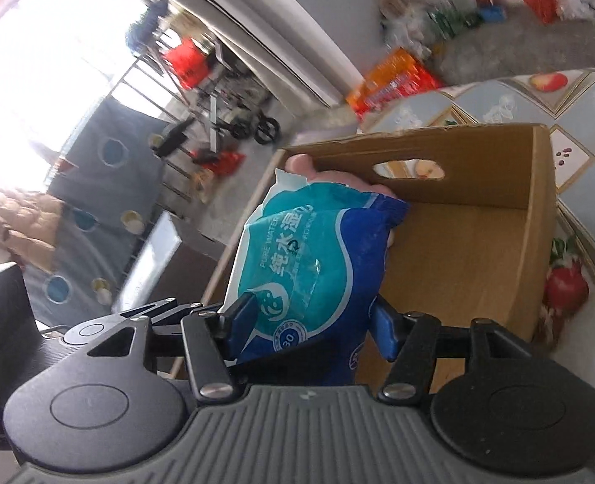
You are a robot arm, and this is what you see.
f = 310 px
The surface at (250,95) lies at roughly 1.76 m from the camera.
Comparing the surface at (371,97) and the surface at (79,55), the smaller distance from the camera belongs to the surface at (371,97).
The straight-line distance between the surface at (514,134) and the surface at (79,55) is 3.03 m.
From where the picture was taken, the surface at (354,93) is about 1.35 m away.
In this image, the depth of the surface at (53,319) is roughly 1.86 m.
From where the picture was taken, the surface at (559,329) is about 0.19 m away.
The z-distance from the camera to the surface at (514,134) is 0.19 m.
